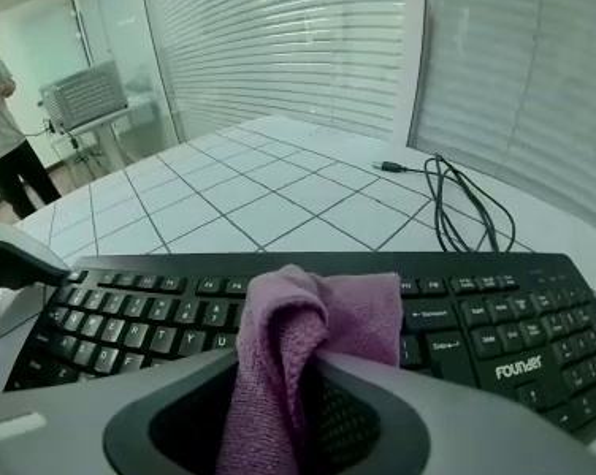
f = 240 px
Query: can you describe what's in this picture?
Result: a gripper holds a purple cloth over a black keyboard on a white table, with a coiled black usb cable behind it and a person standing off to the left.
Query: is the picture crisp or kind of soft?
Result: a bit soft and blurry
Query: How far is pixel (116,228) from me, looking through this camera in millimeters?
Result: 237 mm
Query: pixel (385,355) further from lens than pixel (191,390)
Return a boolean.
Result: true
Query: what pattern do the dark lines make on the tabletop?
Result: a grid of squares
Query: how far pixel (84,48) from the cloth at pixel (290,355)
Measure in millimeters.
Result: 4519 mm
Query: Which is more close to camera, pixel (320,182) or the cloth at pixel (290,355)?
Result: the cloth at pixel (290,355)
